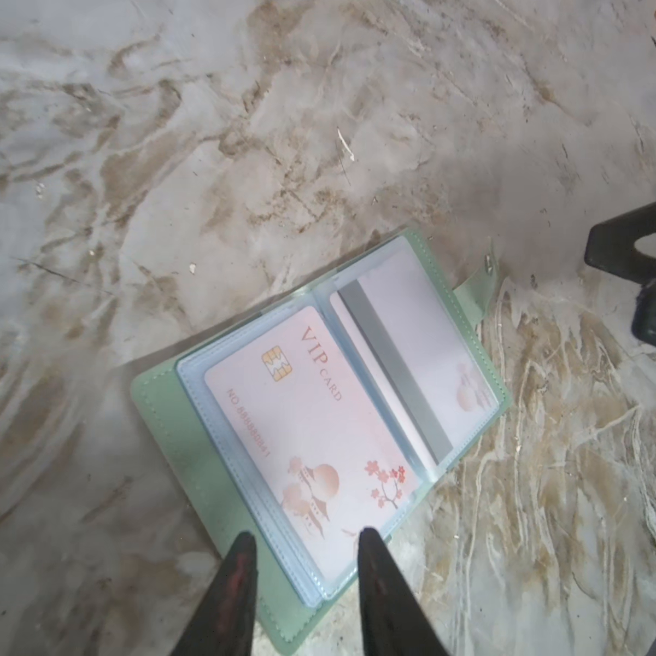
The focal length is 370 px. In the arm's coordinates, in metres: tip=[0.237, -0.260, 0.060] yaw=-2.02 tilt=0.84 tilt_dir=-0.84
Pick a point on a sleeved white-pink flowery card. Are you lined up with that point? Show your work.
Sleeved white-pink flowery card: pixel (300, 419)
Going straight down, the gripper lands at: (250, 530)
Gap right in the picture ≈ 0.014 m
Gap up in the picture ≈ 0.037 m
Picture right, in the arm's axes = (cos(yaw), sin(yaw)) = (cos(-2.02), sin(-2.02)) = (-0.434, -0.901)
Picture up, in the arm's axes = (-sin(yaw), cos(yaw)) = (0.901, -0.434)
Move = gap right × picture right + gap up × picture up = 0.014 × (-0.434, -0.901) + 0.037 × (0.901, -0.434) = (0.027, -0.029) m
New position = tip + move = (0.237, -0.260) + (0.027, -0.029) = (0.264, -0.289) m
Length of the move = √(0.027² + (-0.029)²) = 0.040 m
Lined up (within 0.02 m)? 0.040 ≥ 0.02, so no
